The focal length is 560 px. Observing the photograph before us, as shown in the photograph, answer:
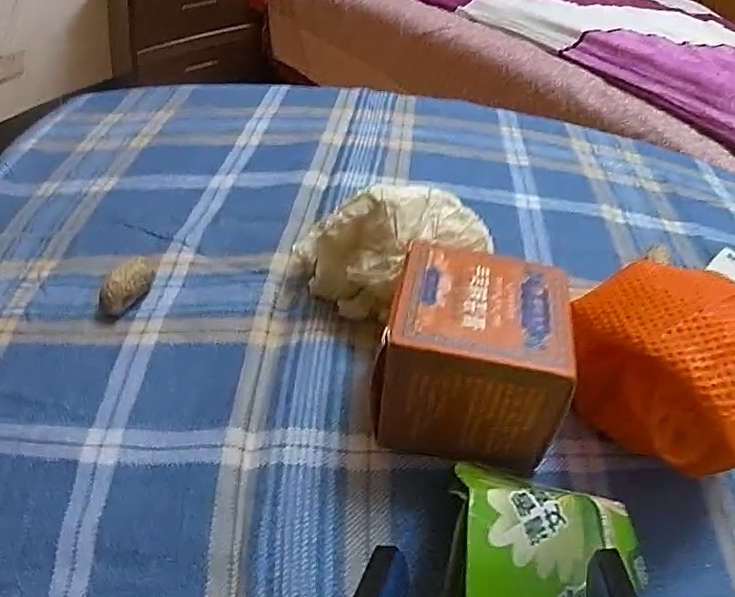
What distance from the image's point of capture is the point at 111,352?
0.607ft

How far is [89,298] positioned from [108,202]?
0.071 metres

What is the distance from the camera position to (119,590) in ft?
0.406

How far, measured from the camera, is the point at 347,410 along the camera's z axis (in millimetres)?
170

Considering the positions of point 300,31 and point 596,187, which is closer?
point 596,187

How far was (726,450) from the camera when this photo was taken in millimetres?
113

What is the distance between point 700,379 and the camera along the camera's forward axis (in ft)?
0.399

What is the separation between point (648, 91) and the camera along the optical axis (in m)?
0.754

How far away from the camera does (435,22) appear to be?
1023mm

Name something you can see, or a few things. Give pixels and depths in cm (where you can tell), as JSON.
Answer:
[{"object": "blue plaid table", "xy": [57, 454], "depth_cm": 15.4}, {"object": "orange mesh net", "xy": [680, 371]}, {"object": "orange box", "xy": [475, 355], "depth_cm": 13.1}, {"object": "crumpled cream paper", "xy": [383, 243], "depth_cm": 18.3}, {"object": "nightstand", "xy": [192, 15], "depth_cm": 138.9}, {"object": "green wrapper", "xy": [538, 590], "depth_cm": 10.4}]

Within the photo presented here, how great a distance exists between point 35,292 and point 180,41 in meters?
1.465

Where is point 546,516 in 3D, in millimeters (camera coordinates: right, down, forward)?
(40, 49, 114)

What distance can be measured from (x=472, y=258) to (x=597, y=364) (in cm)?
4.7

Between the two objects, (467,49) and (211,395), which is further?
(467,49)

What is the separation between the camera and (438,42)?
99.8 cm

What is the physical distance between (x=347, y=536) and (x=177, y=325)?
0.330ft

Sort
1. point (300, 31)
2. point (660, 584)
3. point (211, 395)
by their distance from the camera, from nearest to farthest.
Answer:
point (660, 584) < point (211, 395) < point (300, 31)

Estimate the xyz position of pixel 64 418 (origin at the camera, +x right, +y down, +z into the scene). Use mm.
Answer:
(-103, 32, 164)
